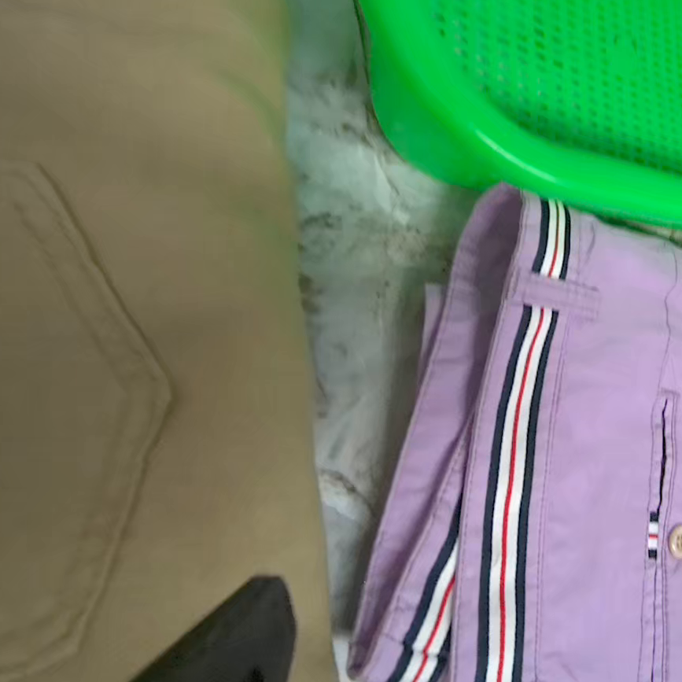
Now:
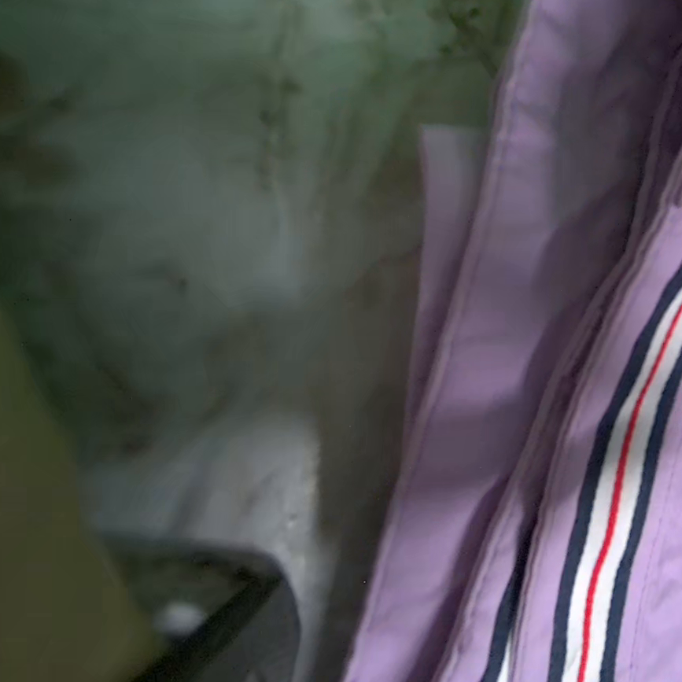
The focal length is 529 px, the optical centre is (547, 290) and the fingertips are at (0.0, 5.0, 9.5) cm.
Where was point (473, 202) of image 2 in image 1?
[441, 310]
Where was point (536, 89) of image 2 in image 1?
[463, 269]
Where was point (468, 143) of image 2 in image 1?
[440, 289]
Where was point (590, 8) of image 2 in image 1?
[481, 244]
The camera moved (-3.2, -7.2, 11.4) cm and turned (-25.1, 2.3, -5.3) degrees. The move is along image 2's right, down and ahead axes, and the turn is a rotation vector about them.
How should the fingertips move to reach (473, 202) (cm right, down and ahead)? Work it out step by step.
In image 1: (441, 310)
Lens distortion: small, but non-square pixels can throw off triangulation
Depth by eye ≈ 8.7 cm
Right of the camera = (x - centre x) × depth / focal length = (473 - 547) × 8.7 / 529 = -1.2 cm
Down from the camera = (y - centre y) × depth / focal length = (202 - 290) × 8.7 / 529 = -1.4 cm
Offset = (right, down, depth) - fingertips = (-1.2, -1.4, 8.7) - (0.0, 5.0, 9.5) = (-1.2, -6.4, -0.8) cm
Would the fingertips close on that exact spot? no
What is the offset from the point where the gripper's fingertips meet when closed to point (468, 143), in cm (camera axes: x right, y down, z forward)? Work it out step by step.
In image 1: (440, 289)
Lens distortion: small, but non-square pixels can throw off triangulation
Depth by eye ≈ 8.9 cm
Right of the camera ≈ -1.3 cm
Down from the camera ≈ -2.3 cm
Offset = (right, down, depth) - fingertips = (-1.3, -2.3, 8.9) - (0.0, 5.0, 9.5) = (-1.3, -7.3, -0.6) cm
Would the fingertips close on that exact spot? no
